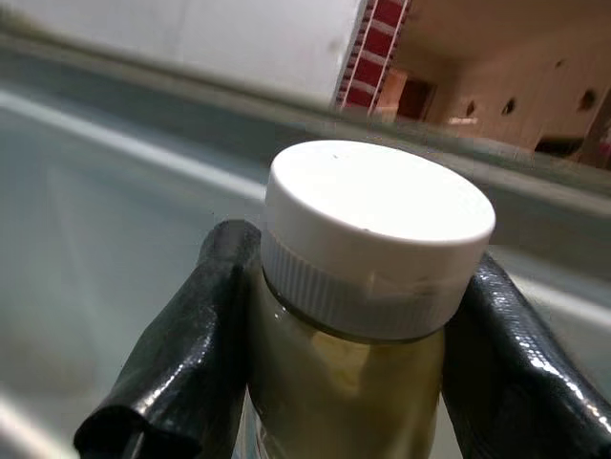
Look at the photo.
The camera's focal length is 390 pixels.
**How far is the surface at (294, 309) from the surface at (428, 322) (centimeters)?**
Approximately 2.1 cm.

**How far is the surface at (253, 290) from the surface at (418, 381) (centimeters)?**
Approximately 3.2 cm.

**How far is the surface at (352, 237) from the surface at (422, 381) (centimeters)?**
Approximately 3.2 cm.

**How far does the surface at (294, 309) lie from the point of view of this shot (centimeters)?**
Approximately 6.1 cm.

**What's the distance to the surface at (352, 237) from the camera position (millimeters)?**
Approximately 53 mm.

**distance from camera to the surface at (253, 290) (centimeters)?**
Approximately 6.9 cm.

